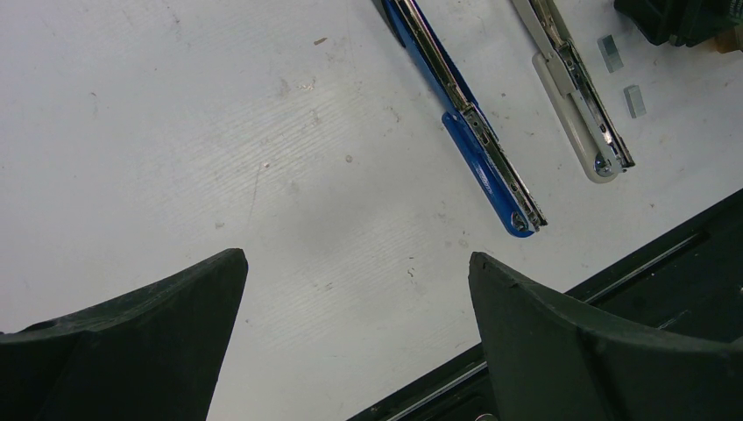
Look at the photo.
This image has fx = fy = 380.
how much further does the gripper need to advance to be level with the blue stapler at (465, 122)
205 millimetres

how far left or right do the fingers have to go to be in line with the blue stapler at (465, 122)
91 millimetres right

